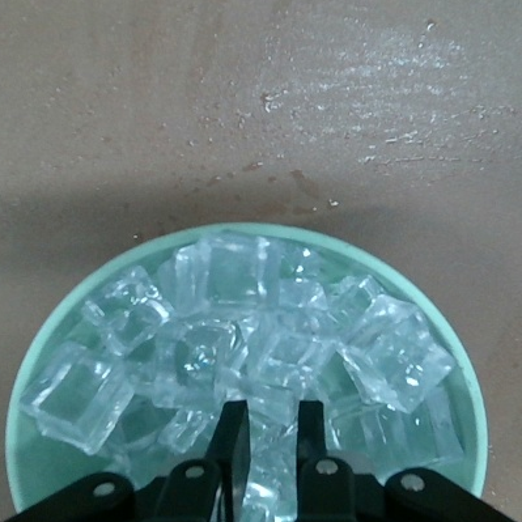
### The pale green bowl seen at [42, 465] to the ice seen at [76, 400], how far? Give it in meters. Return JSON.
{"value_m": 0.021}

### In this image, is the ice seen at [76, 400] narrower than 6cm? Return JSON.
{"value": true}

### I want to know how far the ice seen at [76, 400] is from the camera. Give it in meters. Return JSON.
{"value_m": 0.145}

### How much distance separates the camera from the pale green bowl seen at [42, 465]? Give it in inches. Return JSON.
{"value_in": 5.7}

